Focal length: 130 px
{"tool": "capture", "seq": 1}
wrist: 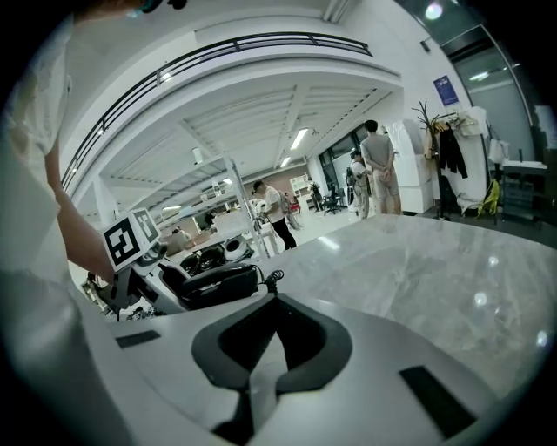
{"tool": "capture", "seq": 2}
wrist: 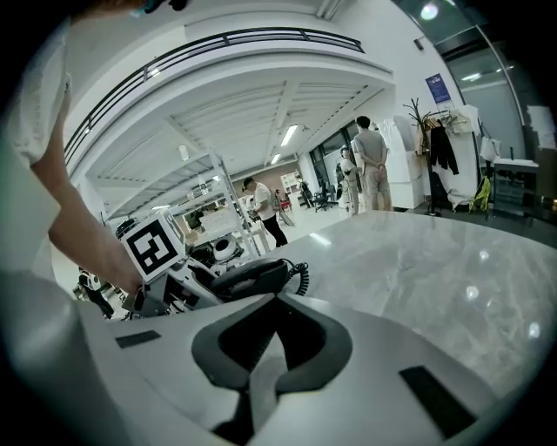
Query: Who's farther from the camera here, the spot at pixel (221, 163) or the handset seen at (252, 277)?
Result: spot at pixel (221, 163)
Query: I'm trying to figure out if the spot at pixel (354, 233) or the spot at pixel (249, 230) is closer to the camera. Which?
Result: spot at pixel (354, 233)
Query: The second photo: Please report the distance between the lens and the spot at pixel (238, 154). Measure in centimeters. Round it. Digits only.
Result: 386
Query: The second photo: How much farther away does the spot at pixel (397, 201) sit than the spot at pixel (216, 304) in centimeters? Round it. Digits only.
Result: 186
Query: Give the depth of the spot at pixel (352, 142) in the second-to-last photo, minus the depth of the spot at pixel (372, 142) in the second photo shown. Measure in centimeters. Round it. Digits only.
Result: 199
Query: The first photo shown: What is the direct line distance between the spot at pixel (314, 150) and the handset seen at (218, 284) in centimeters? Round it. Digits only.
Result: 533
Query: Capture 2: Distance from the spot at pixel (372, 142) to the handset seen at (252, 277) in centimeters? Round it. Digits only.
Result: 245
